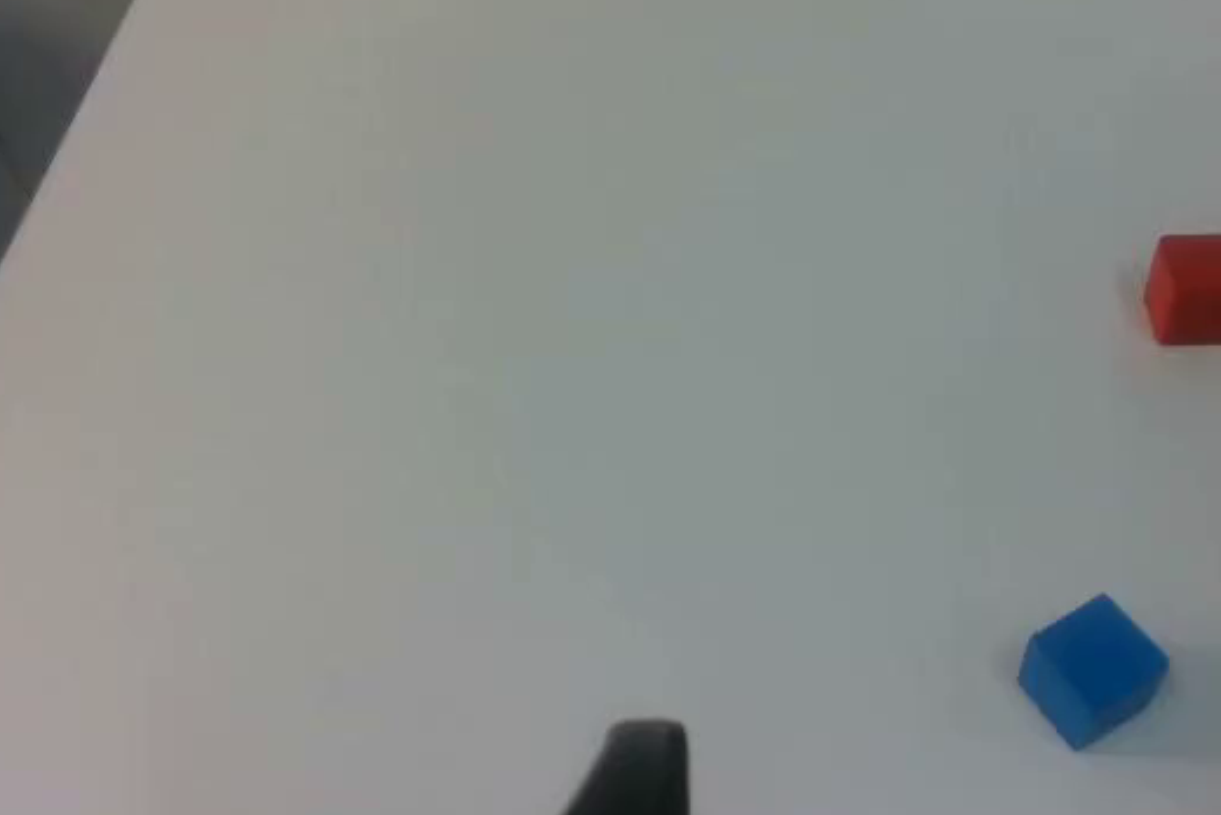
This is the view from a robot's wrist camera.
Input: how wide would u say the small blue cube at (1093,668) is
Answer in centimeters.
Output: 3.8 centimetres wide.
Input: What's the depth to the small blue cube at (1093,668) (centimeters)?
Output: The depth is 41.8 centimetres.
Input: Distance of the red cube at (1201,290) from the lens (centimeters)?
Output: Roughly 51.3 centimetres from the viewpoint.
